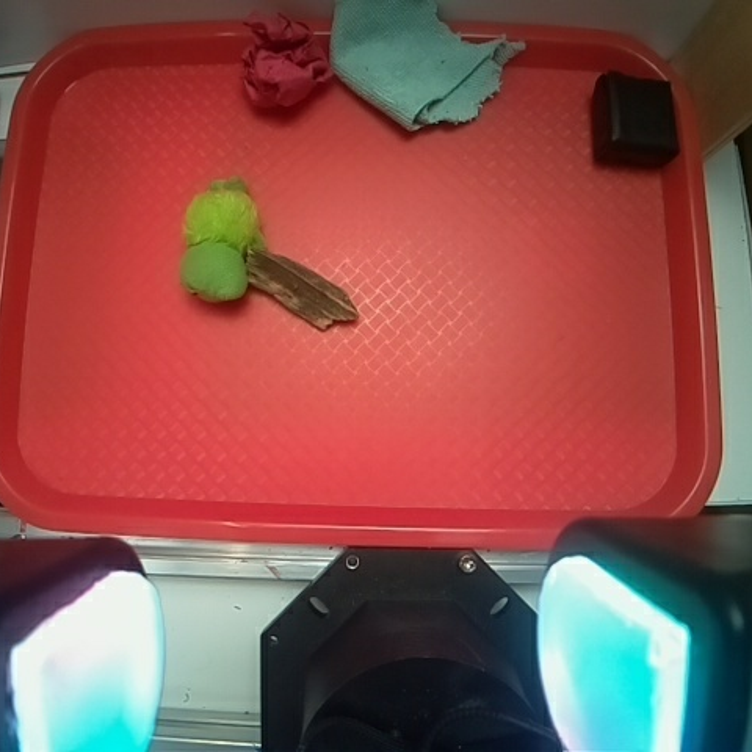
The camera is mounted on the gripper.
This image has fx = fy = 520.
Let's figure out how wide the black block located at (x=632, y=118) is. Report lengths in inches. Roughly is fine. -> Roughly 2 in
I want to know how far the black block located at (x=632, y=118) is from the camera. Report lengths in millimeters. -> Roughly 279 mm
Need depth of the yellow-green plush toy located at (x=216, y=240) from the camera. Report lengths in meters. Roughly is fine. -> Roughly 0.27 m
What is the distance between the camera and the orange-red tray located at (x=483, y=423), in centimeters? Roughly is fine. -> Roughly 28 cm
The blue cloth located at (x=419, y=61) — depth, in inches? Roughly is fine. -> Roughly 12 in
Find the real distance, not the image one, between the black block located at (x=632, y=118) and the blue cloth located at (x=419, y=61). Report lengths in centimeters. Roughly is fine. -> Roughly 13 cm
